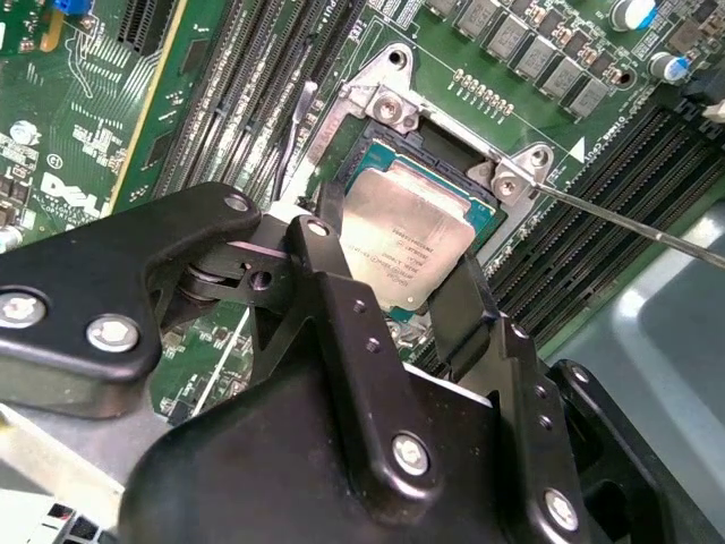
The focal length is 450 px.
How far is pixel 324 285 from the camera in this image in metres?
0.088

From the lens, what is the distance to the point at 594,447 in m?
0.100

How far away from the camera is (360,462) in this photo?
2.36 inches

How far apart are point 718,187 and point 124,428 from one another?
0.183 m

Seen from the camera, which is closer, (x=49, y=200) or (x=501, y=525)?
(x=501, y=525)

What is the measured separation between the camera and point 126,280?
69 millimetres

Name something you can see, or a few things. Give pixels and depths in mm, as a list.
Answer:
- cpu (410, 231): 143 mm

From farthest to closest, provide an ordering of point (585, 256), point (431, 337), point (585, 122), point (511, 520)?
point (431, 337) → point (585, 256) → point (585, 122) → point (511, 520)

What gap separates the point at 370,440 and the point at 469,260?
0.323ft

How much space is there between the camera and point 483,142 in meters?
0.143

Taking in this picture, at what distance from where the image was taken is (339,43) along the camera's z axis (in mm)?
131

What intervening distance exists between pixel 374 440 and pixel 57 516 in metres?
0.237

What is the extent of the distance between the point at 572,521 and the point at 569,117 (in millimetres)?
118

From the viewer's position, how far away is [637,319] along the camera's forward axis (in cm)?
16.5

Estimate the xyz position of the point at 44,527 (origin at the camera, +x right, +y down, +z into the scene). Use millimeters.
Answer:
(-150, 122, 211)

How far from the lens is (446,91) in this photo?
137 millimetres

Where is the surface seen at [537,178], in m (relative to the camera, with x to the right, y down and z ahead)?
(0.059, -0.030, 0.149)

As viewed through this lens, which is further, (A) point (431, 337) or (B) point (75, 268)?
(A) point (431, 337)
